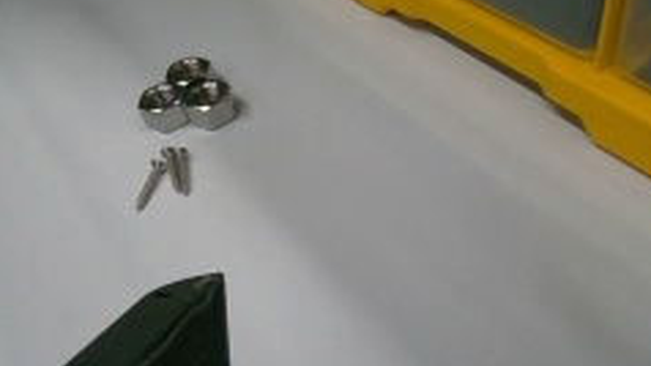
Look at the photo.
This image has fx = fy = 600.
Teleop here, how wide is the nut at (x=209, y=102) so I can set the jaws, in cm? 2.1 centimetres
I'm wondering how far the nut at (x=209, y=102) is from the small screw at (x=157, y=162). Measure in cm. 3.5 centimetres
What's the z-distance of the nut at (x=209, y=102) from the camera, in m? 0.264 metres
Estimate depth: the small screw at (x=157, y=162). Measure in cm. 25.7 centimetres
